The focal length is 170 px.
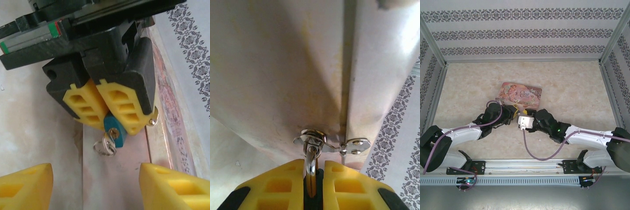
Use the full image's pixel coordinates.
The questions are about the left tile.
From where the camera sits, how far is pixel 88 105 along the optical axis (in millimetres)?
109

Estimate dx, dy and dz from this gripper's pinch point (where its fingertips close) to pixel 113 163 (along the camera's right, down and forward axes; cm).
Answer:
(1.2, 1.5, 5.6)

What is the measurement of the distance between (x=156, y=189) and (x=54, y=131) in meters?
0.17

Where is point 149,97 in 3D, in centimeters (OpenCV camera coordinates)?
(2.4, -0.4, 9.4)

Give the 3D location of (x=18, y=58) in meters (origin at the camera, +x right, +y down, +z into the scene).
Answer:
(-0.046, -0.025, 0.089)

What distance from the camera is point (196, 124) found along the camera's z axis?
57.2cm

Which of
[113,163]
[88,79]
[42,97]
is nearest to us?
[88,79]

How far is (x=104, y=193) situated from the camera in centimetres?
14.4

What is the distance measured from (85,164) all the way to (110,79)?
0.356 feet

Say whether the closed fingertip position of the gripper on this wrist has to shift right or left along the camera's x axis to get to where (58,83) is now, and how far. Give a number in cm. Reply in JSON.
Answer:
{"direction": "left", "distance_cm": 2.3}

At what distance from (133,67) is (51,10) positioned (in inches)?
1.81

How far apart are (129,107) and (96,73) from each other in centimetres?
3.4

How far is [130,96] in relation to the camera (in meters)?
0.10

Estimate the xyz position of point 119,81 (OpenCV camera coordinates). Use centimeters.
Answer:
(0.7, -1.1, 8.6)

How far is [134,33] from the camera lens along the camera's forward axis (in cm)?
9.9

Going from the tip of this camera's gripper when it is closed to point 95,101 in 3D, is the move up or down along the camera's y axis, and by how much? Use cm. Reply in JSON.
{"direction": "up", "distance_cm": 3.8}

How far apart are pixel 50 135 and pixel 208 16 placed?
628mm

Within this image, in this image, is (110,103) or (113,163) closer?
(110,103)

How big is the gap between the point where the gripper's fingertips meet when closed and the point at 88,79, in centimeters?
5.3

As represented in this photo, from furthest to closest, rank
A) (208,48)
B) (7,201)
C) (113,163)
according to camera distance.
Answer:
(208,48)
(113,163)
(7,201)

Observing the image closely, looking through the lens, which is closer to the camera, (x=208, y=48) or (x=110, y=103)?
(x=110, y=103)

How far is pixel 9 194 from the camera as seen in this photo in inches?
2.75

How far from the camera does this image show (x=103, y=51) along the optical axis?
7.5 centimetres

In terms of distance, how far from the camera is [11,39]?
86 millimetres

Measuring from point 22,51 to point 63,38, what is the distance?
0.03m

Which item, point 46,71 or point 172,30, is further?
point 172,30

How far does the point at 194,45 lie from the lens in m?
0.60
